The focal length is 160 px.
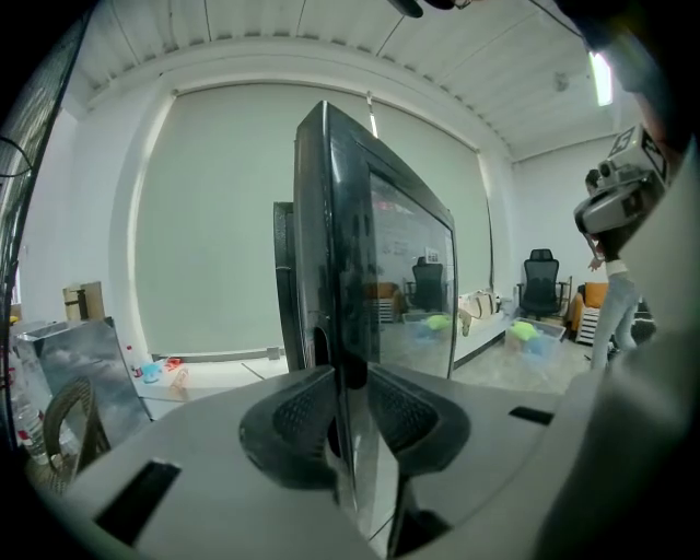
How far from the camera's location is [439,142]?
51.86 inches

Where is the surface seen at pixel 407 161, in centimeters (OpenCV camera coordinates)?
(53.6, -107.4, 119.7)

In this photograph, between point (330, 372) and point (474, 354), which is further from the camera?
point (474, 354)

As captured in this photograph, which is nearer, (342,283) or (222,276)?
(342,283)

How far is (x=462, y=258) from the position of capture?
59.46 inches

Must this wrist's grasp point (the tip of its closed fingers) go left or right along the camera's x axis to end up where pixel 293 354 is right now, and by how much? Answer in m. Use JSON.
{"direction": "left", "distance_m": 0.094}

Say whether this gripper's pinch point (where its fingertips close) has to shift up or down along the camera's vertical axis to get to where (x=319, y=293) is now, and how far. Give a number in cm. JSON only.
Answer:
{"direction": "up", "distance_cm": 4.7}

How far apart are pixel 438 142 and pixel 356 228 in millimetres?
2143

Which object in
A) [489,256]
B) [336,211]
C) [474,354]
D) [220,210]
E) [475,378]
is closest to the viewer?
[336,211]

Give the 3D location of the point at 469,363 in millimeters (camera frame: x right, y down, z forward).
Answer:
(1202, 772, 1295)

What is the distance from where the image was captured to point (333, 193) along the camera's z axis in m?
0.098

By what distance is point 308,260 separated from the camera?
107 millimetres

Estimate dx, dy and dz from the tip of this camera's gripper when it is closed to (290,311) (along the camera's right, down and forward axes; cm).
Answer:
(-9.7, -1.0, 14.6)

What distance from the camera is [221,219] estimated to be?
81.1 cm

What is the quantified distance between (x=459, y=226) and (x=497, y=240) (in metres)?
0.815

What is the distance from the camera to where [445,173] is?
1361mm

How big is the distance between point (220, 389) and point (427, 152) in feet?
8.029

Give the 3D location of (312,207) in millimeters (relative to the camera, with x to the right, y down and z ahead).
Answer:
(-22, -51, 103)

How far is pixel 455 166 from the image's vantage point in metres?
1.413

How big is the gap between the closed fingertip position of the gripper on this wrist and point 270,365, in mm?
1053

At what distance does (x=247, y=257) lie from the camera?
89.0 cm

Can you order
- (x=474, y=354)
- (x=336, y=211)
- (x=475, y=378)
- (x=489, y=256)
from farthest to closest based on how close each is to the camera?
(x=489, y=256) > (x=474, y=354) > (x=475, y=378) > (x=336, y=211)

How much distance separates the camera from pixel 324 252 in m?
0.101

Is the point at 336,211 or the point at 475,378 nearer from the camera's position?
the point at 336,211

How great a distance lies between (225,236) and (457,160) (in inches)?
93.71

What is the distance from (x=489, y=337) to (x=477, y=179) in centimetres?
192.8

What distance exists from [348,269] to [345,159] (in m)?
0.081
